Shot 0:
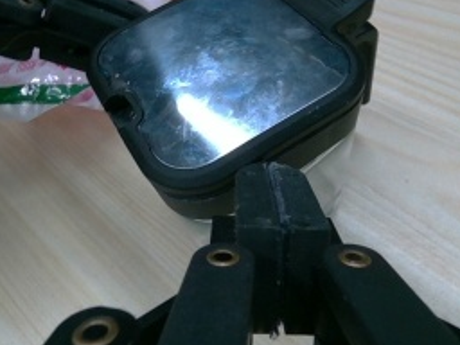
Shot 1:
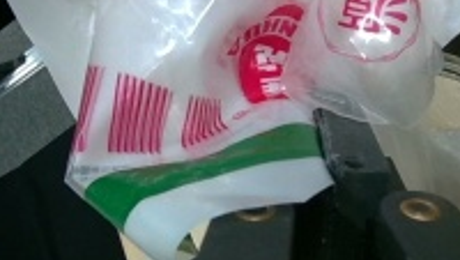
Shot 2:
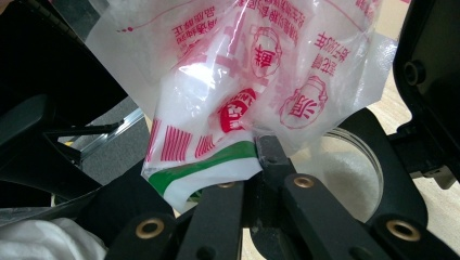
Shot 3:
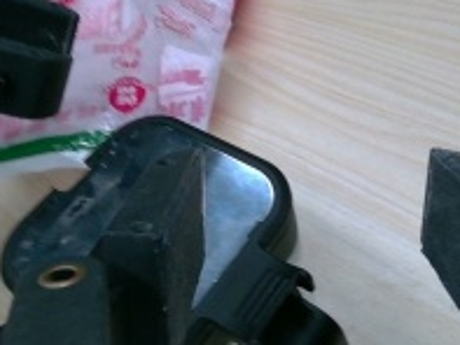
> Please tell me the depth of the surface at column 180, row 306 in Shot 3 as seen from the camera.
81 mm
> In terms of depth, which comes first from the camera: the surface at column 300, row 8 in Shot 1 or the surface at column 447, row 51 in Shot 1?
the surface at column 300, row 8 in Shot 1
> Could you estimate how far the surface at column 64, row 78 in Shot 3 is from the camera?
186 mm
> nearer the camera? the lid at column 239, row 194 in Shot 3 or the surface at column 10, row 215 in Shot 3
the lid at column 239, row 194 in Shot 3
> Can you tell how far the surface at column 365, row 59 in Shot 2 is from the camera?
117 mm
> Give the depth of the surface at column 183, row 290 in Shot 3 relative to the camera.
82 mm
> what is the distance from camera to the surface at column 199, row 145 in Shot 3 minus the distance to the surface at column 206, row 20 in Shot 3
-130 mm
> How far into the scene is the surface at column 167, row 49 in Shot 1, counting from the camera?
90 mm
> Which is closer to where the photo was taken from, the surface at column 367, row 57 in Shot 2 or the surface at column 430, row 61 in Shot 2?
the surface at column 430, row 61 in Shot 2
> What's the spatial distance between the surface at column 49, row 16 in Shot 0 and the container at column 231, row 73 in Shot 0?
67 mm
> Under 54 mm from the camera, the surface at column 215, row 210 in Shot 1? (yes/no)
no
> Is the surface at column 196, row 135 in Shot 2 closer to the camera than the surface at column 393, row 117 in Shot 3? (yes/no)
yes
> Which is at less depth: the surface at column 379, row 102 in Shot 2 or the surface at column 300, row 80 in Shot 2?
the surface at column 300, row 80 in Shot 2
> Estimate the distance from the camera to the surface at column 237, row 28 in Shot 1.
92 mm
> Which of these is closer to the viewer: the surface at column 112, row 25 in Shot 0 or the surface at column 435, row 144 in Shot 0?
the surface at column 112, row 25 in Shot 0
